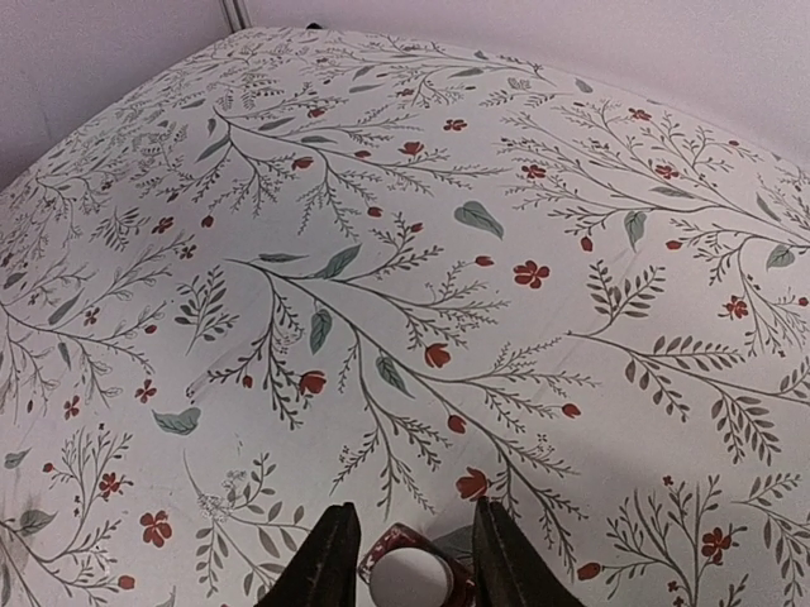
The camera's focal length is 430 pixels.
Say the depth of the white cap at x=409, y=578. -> 8 centimetres
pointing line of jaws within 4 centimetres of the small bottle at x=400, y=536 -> yes
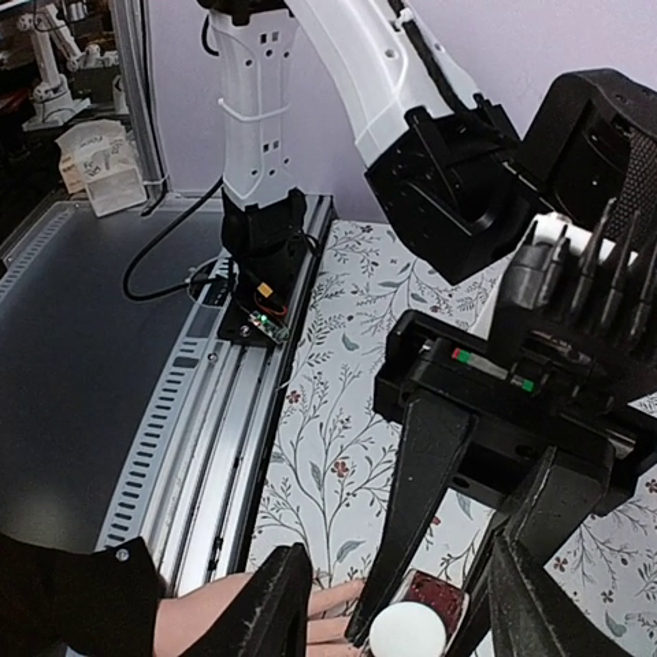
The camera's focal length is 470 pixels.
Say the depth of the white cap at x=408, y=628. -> 8 centimetres
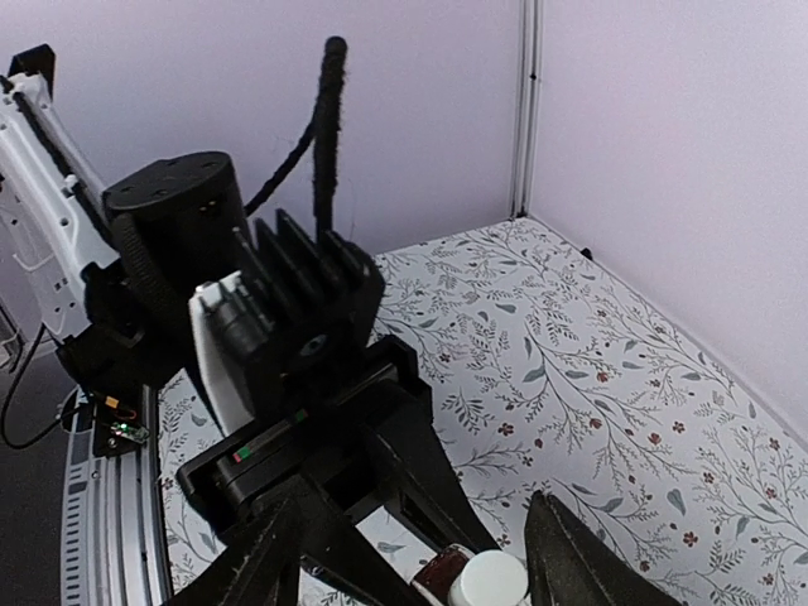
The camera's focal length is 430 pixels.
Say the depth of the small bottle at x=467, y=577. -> 8 centimetres
